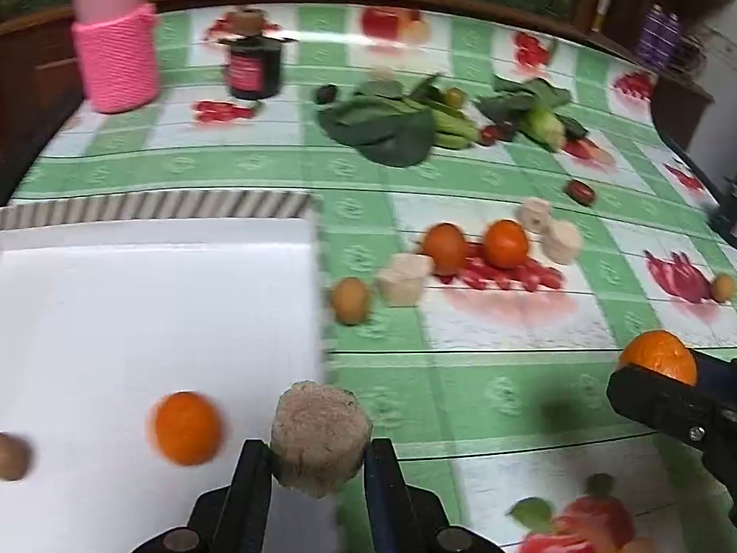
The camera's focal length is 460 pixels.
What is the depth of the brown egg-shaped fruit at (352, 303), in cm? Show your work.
Real size ≈ 2.5 cm
Opposite edges: (342, 278), (361, 323)
Apparent size = sqrt((361 - 342)^2 + (323 - 278)^2) = 49 px
Depth = focal length * real size / apparent size = 460 * 2.5 / 49 = 23.5 cm
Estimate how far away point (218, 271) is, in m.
0.258
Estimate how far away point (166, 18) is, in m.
0.452
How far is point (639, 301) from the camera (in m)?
0.276
